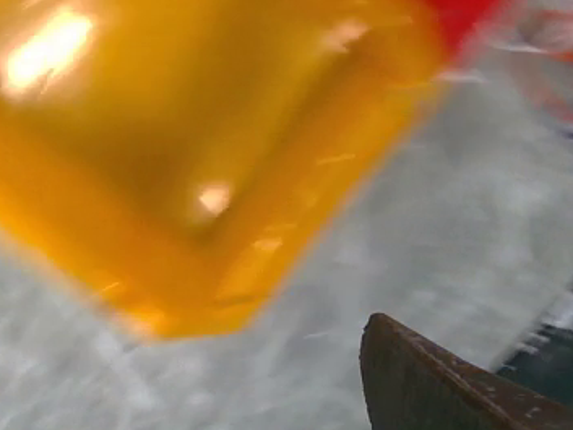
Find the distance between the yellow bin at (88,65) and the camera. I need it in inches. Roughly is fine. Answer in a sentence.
Seen from the camera, the yellow bin at (88,65) lies at a depth of 9 inches.
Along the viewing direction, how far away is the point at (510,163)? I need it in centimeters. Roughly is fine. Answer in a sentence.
The camera is separated from the point at (510,163) by 28 centimeters.
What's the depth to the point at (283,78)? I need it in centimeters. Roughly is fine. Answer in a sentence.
Looking through the camera, the point at (283,78) is about 25 centimeters away.
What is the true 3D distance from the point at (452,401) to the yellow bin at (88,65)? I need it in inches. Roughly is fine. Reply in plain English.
Straight-line distance, the point at (452,401) to the yellow bin at (88,65): 8 inches.
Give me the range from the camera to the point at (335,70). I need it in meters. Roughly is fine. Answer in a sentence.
The z-distance from the camera to the point at (335,70) is 0.26 meters.
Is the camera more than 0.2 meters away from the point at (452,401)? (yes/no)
No
